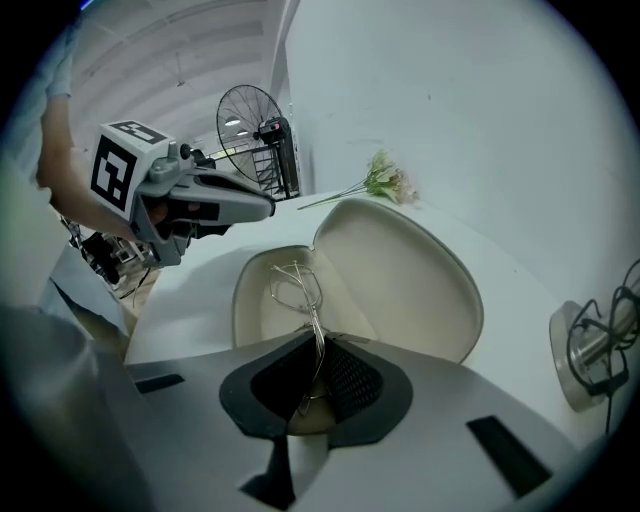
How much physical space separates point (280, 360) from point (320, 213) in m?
0.288

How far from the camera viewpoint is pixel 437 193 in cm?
27.9

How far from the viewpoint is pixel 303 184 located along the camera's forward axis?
159.7 cm

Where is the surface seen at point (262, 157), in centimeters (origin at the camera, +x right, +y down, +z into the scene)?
(-100.1, -174.0, 221.7)

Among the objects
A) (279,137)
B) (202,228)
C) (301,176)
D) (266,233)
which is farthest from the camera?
(301,176)

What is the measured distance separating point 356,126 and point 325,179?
47.6 centimetres

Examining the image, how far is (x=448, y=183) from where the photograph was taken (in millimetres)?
245

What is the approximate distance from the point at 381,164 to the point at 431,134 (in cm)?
14.1

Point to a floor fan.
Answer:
(250,130)

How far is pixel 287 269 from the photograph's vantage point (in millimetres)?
164

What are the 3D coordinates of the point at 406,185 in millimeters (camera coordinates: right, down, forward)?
(198, -169, 302)

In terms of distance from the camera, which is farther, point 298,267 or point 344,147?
point 344,147

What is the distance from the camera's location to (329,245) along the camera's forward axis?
0.541ft

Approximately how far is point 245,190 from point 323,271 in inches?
5.21

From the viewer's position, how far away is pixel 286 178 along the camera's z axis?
1155 millimetres

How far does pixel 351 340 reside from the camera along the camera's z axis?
0.287 ft

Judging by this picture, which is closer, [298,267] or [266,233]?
[298,267]

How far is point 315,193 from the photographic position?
4.079ft
